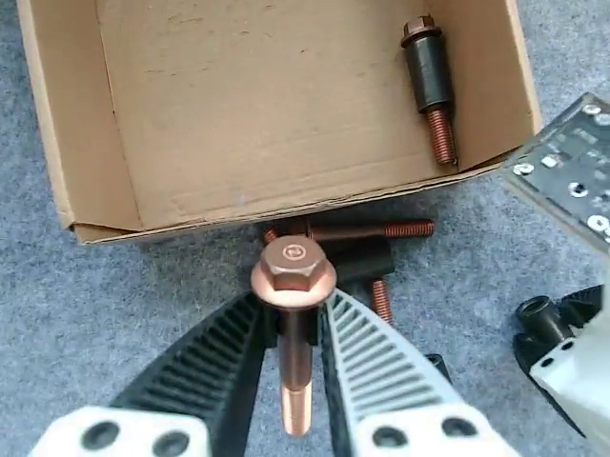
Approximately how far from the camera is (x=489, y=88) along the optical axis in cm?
17.3

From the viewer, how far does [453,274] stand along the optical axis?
20.7cm

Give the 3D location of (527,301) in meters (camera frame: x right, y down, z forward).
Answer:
(0.107, 0.035, 0.207)

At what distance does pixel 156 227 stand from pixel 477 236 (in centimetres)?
15.7

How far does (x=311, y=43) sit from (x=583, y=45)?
13.5 centimetres

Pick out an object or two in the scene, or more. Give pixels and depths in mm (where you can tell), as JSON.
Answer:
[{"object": "cardboard box", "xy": [86, 191], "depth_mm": 167}, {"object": "copper bolt", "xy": [293, 277]}, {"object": "dark sleeve", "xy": [366, 257], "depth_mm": 194}]

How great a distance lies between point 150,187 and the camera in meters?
0.216

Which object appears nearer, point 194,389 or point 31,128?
point 194,389

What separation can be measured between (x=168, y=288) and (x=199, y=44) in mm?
126

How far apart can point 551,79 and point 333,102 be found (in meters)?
0.107

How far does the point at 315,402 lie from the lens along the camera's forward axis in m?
0.216

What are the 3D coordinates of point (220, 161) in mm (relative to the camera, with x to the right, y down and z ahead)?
(-43, -34, 217)

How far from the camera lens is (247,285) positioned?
219 millimetres

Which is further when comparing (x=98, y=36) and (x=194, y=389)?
(x=98, y=36)

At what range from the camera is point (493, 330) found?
0.207 m

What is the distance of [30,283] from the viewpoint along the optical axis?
8.47 inches

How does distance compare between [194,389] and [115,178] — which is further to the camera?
[115,178]

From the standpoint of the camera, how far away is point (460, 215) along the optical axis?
8.20 inches
